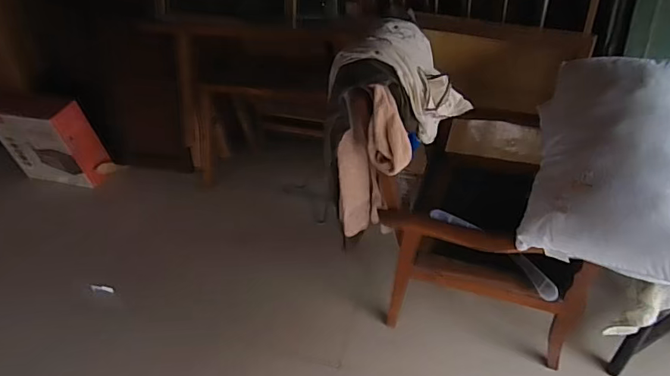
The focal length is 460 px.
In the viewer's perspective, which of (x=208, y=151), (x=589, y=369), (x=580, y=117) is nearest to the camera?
(x=580, y=117)

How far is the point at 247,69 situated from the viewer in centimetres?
202.1

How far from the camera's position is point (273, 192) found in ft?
7.227

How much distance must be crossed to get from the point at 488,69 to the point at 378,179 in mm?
943

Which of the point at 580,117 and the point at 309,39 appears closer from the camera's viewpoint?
the point at 580,117

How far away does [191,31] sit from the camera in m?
1.855

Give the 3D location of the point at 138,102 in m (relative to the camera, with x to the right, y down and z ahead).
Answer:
(-0.993, -0.435, 2.368)

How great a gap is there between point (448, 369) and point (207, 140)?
1375 millimetres

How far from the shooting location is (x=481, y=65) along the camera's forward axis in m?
1.921

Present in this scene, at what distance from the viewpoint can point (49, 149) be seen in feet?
7.380

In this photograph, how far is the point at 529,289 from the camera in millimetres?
1248

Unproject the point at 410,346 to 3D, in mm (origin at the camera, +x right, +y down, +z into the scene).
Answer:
(263, 551, 1610)

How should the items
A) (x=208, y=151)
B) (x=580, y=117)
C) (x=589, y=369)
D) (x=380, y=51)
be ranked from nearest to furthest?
(x=380, y=51)
(x=580, y=117)
(x=589, y=369)
(x=208, y=151)

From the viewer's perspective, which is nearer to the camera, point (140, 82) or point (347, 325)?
point (347, 325)

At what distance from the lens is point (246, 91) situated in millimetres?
2072

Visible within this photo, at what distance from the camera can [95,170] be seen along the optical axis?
7.612 feet

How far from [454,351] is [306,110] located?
3.815ft

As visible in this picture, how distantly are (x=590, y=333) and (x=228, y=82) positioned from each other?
1.702 metres

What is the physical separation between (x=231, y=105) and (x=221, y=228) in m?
0.611

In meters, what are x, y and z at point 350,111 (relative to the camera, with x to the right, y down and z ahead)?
(0.038, -0.185, 1.106)

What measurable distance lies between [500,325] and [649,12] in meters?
1.225

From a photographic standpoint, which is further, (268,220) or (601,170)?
(268,220)

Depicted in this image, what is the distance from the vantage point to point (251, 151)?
2.289 meters
